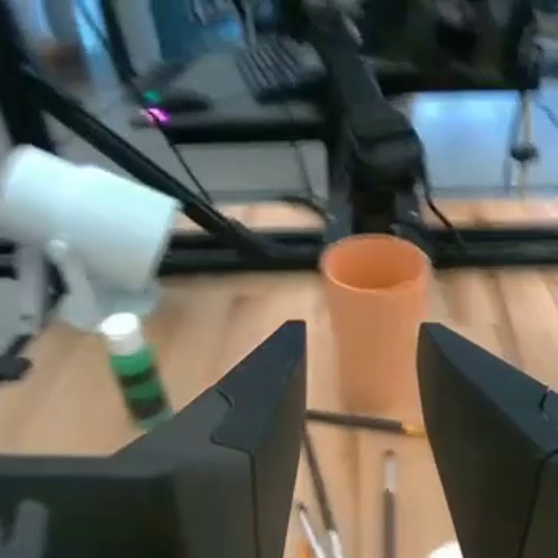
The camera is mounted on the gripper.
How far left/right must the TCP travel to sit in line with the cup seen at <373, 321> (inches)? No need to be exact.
1 in right
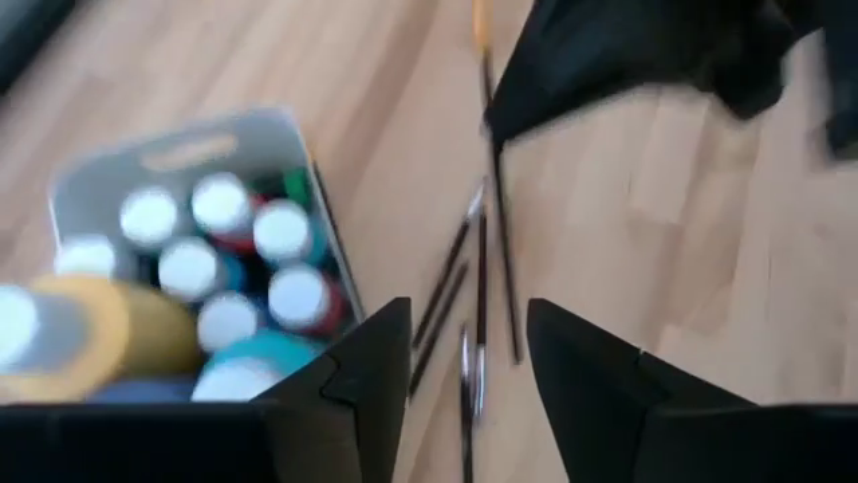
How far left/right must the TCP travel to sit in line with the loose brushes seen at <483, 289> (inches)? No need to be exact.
1 in right
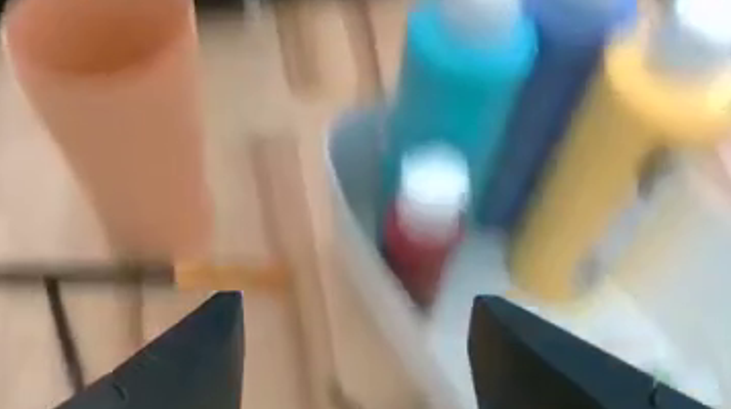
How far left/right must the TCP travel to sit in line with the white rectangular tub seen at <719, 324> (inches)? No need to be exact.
7 in right
